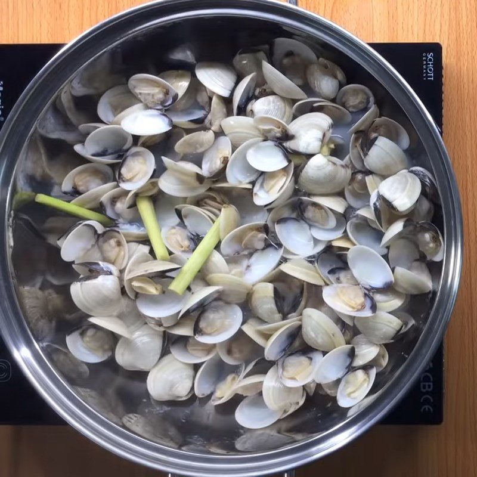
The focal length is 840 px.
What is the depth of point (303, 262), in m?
0.633
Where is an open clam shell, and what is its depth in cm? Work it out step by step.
Pixel: (90, 344)
Endpoints: (66, 342), (113, 346)
Apparent span = sqrt((113 - 66)**2 + (346 - 342)**2) = 47 px
Actual span ~ 3.6 cm
Distance from the camera = focal length * actual span / apparent span = 840 * 3.6 / 47 = 64.3 cm
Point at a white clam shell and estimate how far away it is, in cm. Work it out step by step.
Pixel: (379, 327)
Endpoints: (355, 325), (401, 328)
Apparent span = sqrt((401 - 355)**2 + (328 - 325)**2) = 46 px
Actual span ~ 3.4 cm
Distance from the camera = focal length * actual span / apparent span = 840 * 3.4 / 46 = 62.1 cm
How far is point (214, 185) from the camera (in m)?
0.650
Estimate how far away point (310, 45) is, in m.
0.600
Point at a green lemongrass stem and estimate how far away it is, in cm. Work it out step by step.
Pixel: (72, 209)
Endpoints: (34, 196), (113, 222)
Apparent span = sqrt((113 - 34)**2 + (222 - 196)**2) = 83 px
Actual span ~ 6.4 cm
Distance from the camera = focal length * actual span / apparent span = 840 * 6.4 / 83 = 64.8 cm
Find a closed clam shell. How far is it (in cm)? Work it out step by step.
Pixel: (324, 175)
Endpoints: (298, 178), (350, 172)
Apparent span = sqrt((350 - 298)**2 + (178 - 172)**2) = 52 px
Actual span ~ 3.9 cm
Distance from the camera = focal length * actual span / apparent span = 840 * 3.9 / 52 = 63.0 cm
